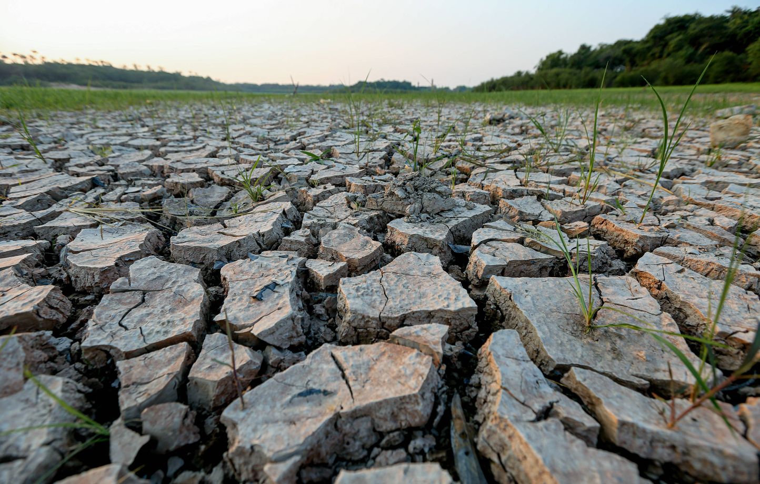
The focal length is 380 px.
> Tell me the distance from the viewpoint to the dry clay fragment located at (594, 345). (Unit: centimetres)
39.1 centimeters
